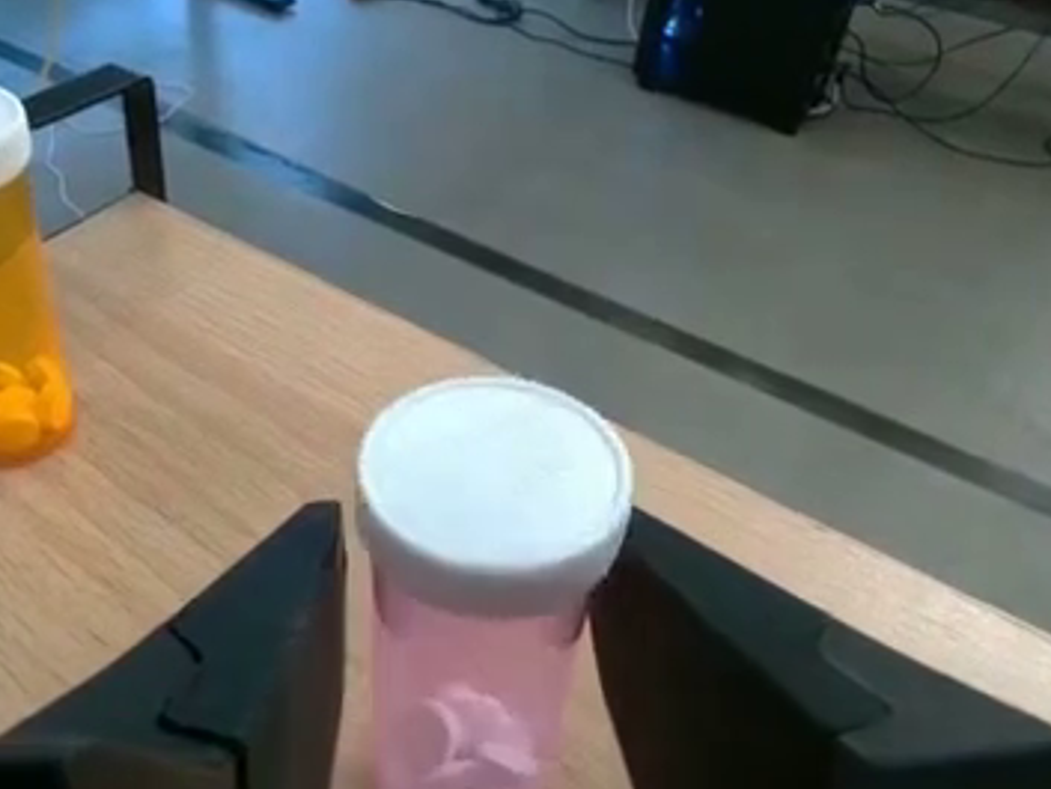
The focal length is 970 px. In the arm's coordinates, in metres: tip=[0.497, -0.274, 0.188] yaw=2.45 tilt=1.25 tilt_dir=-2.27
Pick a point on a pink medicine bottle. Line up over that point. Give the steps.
Pink medicine bottle: pixel (492, 462)
Spot straight below the gripper: (482, 535)
Offset right in the image ≈ -0.002 m
Offset up in the image ≈ -0.008 m, after correcting for the viewing angle (in raw pixels, the point is above the landing spot)
Image right, in the arm's axes = (cos(yaw), sin(yaw)) = (cos(2.45), sin(2.45)) = (-0.770, 0.638)
Image up, in the arm's axes = (-sin(yaw), cos(yaw)) = (-0.638, -0.770)
Move = offset right × image right + offset up × image up = -0.002 × (-0.770, 0.638) + (-0.008) × (-0.638, -0.770) = (0.007, 0.005) m
New position = tip + move = (0.497, -0.274) + (0.007, 0.005) = (0.504, -0.269) m
Distance to move = √(0.007² + 0.005²) = 0.009 m
Lined up already (within 0.02 m)? 0.009 < 0.02, so yes
